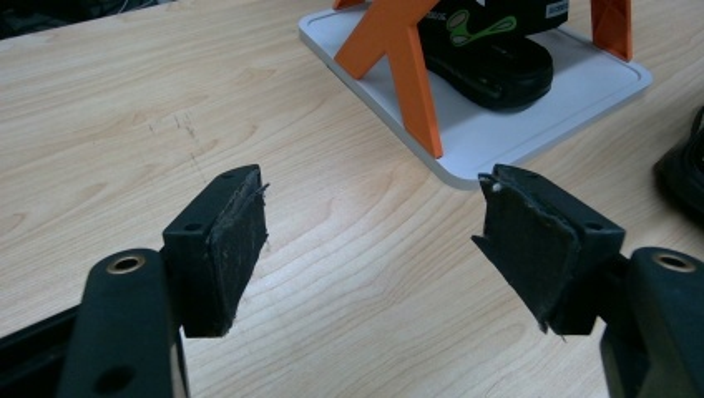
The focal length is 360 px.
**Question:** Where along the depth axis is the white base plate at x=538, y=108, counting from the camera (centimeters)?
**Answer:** 30.2 cm

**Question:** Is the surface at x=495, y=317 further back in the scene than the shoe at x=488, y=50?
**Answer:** no

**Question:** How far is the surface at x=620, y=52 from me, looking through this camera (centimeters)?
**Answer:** 34.0 cm

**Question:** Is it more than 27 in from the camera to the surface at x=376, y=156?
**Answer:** no

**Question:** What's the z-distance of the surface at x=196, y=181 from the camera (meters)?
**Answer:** 0.259 m

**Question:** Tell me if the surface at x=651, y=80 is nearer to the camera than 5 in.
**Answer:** no

